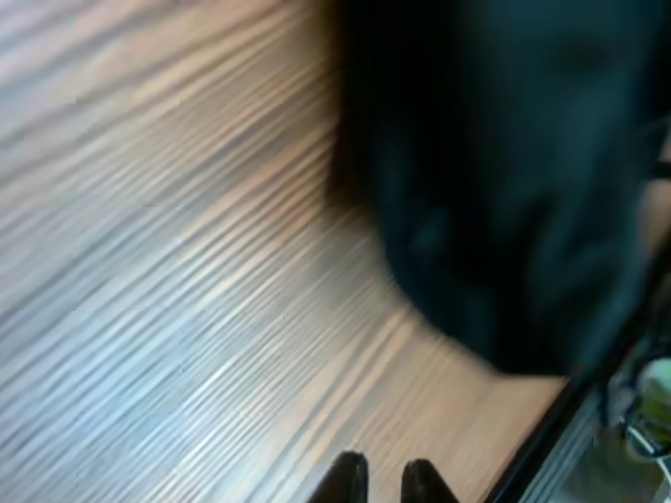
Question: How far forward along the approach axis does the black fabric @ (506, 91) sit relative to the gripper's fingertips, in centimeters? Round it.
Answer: Around 9 cm.

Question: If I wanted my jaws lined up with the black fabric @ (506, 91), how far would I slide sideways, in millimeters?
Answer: Right: 35 mm.

